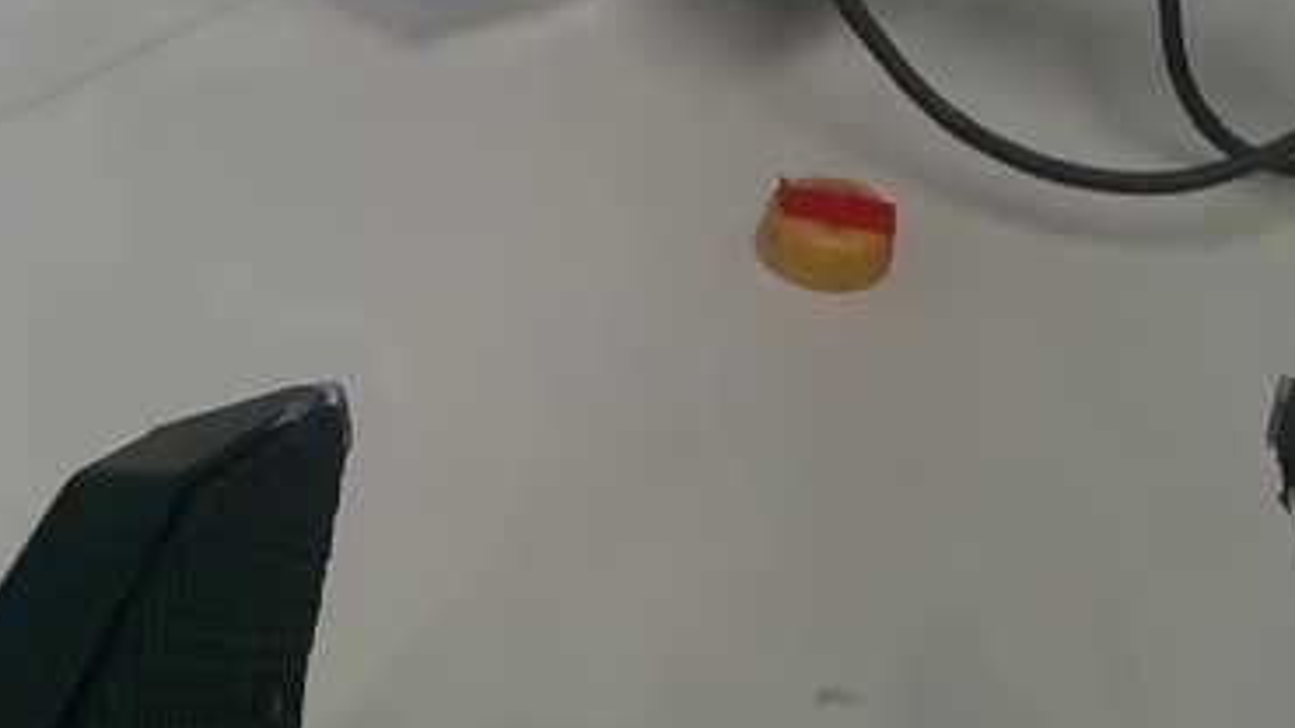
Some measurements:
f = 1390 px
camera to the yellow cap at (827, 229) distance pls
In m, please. 0.299 meters
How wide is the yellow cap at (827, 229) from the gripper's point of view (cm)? 2.7 centimeters
